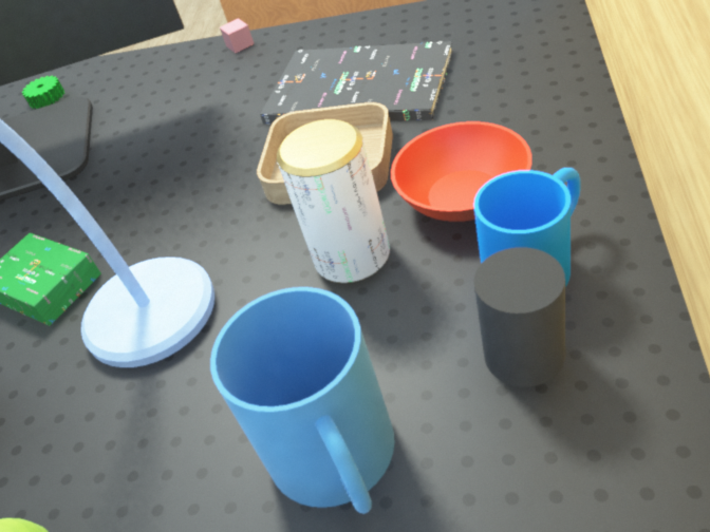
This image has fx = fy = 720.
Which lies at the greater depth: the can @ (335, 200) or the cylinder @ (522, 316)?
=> the can
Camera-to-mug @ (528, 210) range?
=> about 557 mm
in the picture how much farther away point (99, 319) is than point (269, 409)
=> about 218 mm
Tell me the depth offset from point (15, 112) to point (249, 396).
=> about -471 mm
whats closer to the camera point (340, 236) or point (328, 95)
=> point (340, 236)
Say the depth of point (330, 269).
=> about 585 mm
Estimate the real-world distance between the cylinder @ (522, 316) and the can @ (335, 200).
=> about 167 mm
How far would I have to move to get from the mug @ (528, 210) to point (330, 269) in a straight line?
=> about 164 mm
